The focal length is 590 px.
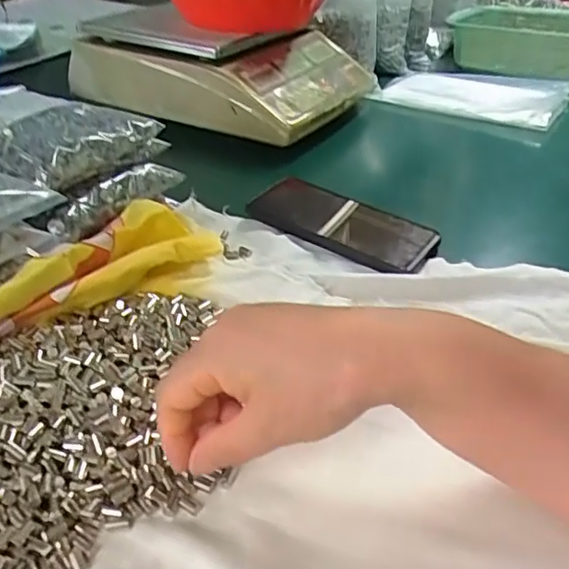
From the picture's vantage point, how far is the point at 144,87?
0.685 meters

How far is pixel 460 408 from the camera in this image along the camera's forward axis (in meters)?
0.248

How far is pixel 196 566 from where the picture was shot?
262mm

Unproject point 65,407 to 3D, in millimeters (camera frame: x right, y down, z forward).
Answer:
(-118, 66, 315)

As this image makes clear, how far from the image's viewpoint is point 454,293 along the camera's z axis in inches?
17.43

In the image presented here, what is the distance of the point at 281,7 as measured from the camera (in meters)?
0.692

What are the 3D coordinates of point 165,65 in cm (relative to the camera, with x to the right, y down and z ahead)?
(-13.4, -24.6, 65.7)

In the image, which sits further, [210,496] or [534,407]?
[210,496]

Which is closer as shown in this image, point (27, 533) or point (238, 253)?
point (27, 533)

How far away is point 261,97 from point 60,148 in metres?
0.286

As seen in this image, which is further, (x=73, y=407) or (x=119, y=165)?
(x=119, y=165)

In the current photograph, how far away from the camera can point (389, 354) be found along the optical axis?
0.790 feet

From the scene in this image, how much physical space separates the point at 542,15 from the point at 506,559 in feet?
3.306

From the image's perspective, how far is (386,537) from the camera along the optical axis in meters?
0.277

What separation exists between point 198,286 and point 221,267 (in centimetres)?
3.1

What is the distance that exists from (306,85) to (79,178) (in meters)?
0.358

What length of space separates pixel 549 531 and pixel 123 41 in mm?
646

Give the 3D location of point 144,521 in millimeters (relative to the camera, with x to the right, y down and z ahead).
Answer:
(-67, 114, 281)

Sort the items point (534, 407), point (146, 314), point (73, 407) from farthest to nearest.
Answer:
point (146, 314), point (73, 407), point (534, 407)

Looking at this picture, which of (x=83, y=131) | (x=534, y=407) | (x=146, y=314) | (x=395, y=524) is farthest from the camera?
(x=83, y=131)

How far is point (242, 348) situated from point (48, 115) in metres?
0.303

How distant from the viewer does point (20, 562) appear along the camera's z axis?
10.11 inches

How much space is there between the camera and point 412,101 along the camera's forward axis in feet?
2.712
